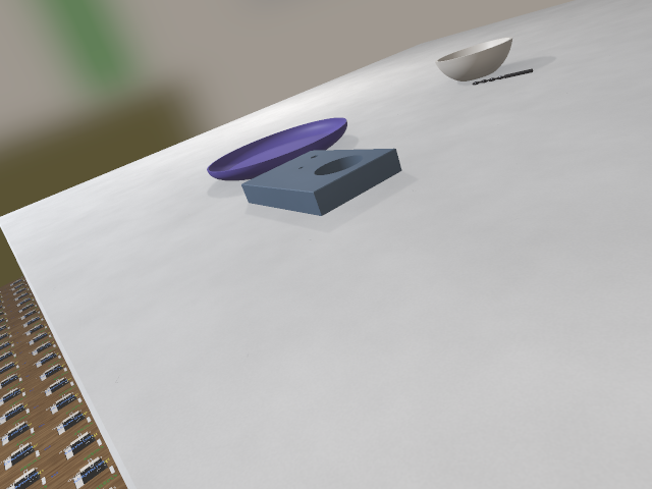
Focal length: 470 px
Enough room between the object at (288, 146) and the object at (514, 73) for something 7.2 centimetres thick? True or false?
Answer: true
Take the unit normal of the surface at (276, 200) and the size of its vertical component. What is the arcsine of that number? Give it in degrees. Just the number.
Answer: 0
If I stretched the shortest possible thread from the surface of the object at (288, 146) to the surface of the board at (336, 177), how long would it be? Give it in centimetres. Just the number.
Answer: 2.0
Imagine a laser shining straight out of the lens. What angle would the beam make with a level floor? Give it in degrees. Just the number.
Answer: 22
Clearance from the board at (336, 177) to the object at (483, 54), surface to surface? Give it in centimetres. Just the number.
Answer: 22.6
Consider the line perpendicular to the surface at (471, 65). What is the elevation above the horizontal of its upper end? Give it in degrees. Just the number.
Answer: 30
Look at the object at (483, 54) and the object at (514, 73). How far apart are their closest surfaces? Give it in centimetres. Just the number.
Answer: 2.1
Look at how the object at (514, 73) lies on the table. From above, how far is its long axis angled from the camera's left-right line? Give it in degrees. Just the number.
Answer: 37
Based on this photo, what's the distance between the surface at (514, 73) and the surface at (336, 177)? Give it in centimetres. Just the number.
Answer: 28.5
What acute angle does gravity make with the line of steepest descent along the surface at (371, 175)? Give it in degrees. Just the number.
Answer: 0
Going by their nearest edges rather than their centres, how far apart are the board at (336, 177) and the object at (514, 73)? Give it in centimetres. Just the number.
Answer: 21.8
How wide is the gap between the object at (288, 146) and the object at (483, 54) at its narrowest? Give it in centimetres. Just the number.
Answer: 13.8
